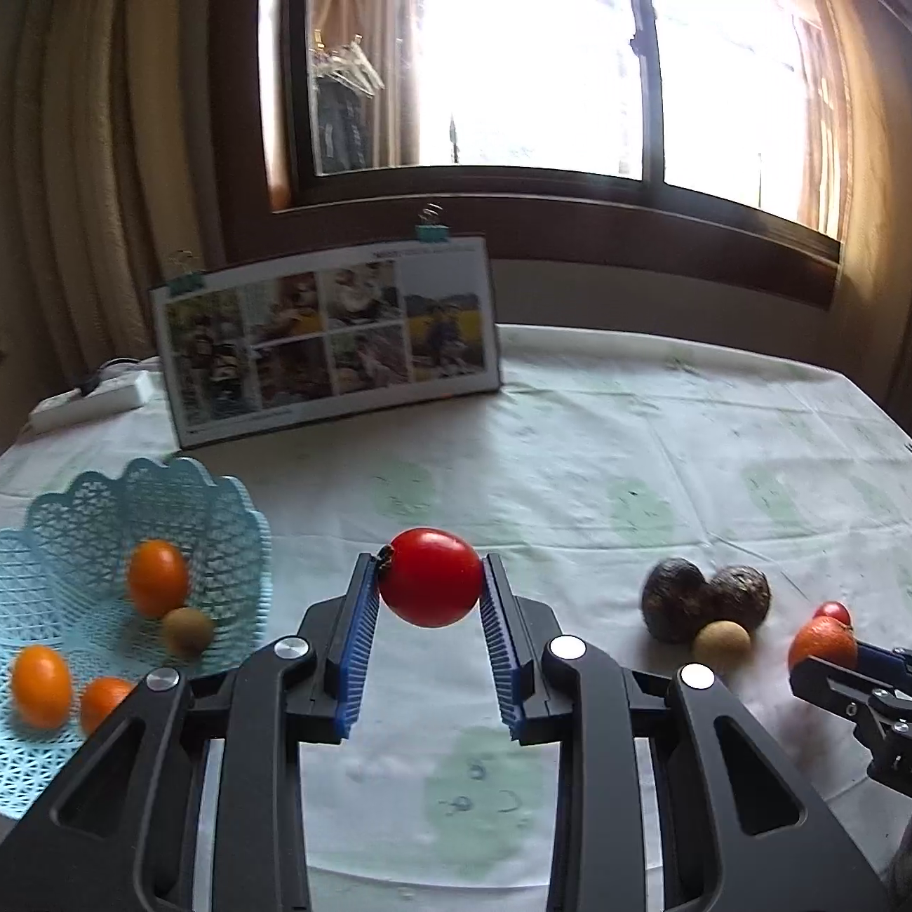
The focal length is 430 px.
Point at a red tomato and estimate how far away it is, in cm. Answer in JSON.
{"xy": [431, 574], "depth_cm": 11.1}
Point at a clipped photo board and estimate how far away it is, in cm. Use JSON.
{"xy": [330, 334], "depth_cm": 33.7}
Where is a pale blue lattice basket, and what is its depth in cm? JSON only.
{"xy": [73, 606], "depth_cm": 18.8}
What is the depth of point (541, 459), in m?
0.300
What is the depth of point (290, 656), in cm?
7.3
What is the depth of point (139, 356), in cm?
63.7
